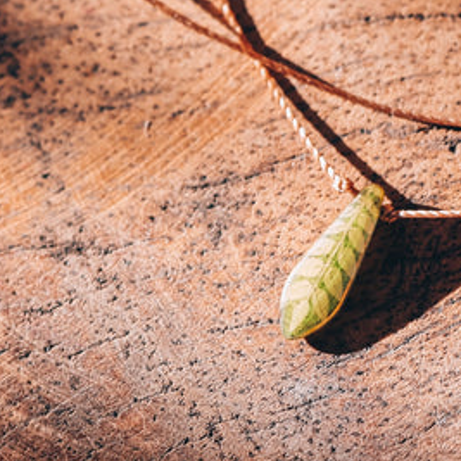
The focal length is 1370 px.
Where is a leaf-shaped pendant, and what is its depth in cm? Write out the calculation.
Position in the image: (328, 268)
Opposite edges: (287, 337), (378, 187)
Span in the image = √((378 - 287)² + (337 - 187)²) = 175 px
Real span ≈ 1.6 cm
Depth = focal length · real span / span in the image = 1370 · 1.6 / 175 = 12.5 cm
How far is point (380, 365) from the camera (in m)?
0.125
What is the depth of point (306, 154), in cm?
13.7
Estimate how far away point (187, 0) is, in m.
0.146
